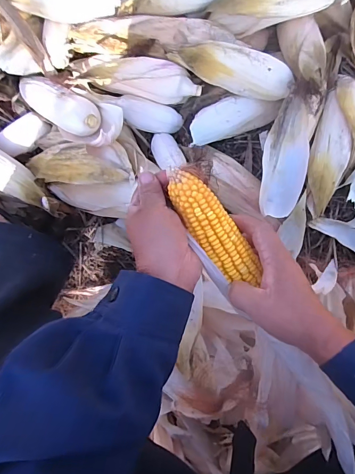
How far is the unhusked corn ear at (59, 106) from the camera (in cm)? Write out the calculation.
Endpoints: (19, 84), (99, 127)
Physical span: about 14.8 cm
Span in the image = sqrt((99 - 19)^2 + (127 - 84)^2) = 91 px
Focal length: about 350 px
Depth = focal length * physical span / span in the image = 350 * 14.8 / 91 = 56.9 cm
